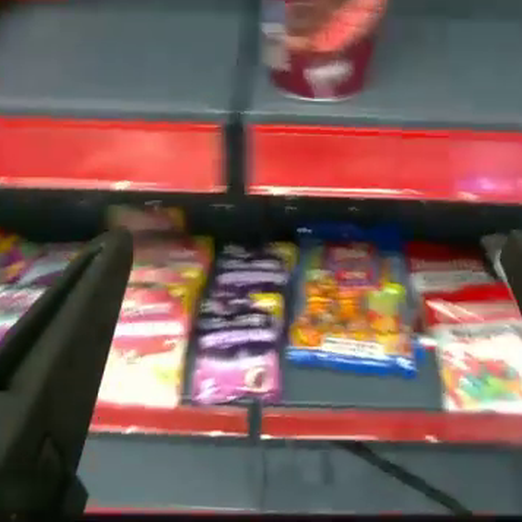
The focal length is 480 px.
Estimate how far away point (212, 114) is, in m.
0.268
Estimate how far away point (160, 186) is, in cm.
28.3
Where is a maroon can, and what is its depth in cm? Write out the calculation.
Pixel: (319, 27)
Edge pixels: (265, 48), (372, 48)
Span in pixels = 372 - 265 = 107 px
Physical span ≈ 6.0 cm
Depth = focal length × physical span / span in pixels = 480 × 6.0 / 107 = 26.9 cm
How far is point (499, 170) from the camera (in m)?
0.271
